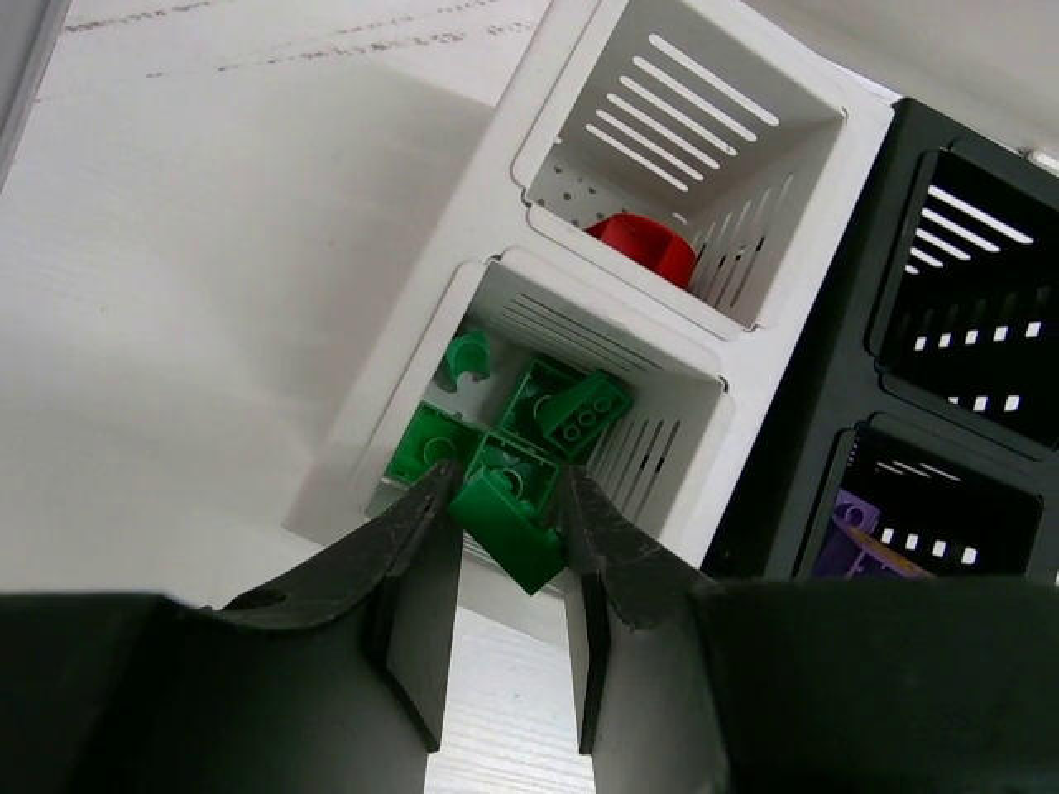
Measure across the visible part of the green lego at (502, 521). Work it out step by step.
Actual size ≈ 2.4 cm
Edges: (465, 484), (555, 574)
Size in the image = √((555 - 465)² + (574 - 484)²) = 127 px
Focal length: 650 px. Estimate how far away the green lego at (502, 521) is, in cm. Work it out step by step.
Distance from the camera = focal length × actual size / size in the image = 650 × 2.4 / 127 = 12.3 cm
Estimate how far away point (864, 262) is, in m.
0.196
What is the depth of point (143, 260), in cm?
26.5
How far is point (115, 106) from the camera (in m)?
0.263
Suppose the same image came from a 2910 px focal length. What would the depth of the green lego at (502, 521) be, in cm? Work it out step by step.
Distance from the camera = focal length × actual size / size in the image = 2910 × 2.4 / 127 = 55.0 cm
